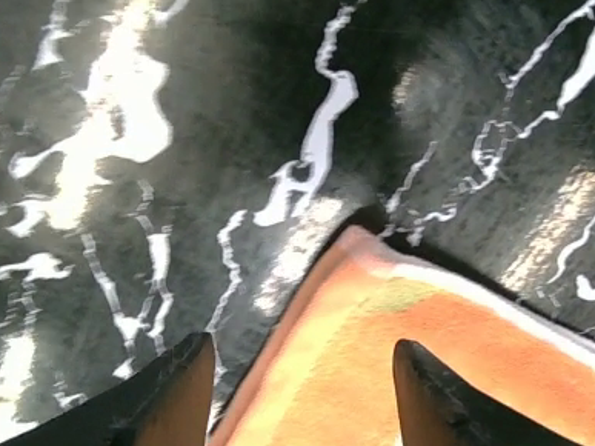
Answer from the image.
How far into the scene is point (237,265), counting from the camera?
7.7 inches
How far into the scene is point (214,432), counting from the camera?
8.5 inches
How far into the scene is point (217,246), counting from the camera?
7.5 inches
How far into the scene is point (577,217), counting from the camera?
7.4 inches
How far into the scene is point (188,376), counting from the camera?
4.7 inches
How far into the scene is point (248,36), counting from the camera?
6.5 inches
